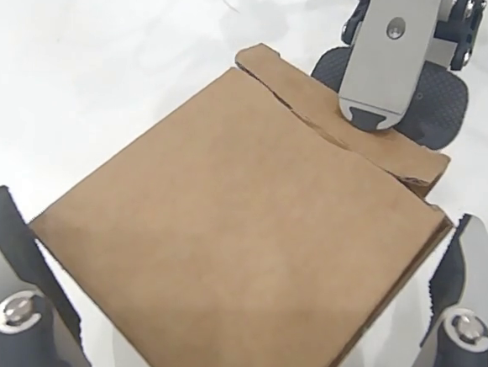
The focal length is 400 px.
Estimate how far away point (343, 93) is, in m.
0.131
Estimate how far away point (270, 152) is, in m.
0.122
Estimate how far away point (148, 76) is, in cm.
24.1
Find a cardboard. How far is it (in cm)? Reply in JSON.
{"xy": [253, 233], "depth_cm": 11.0}
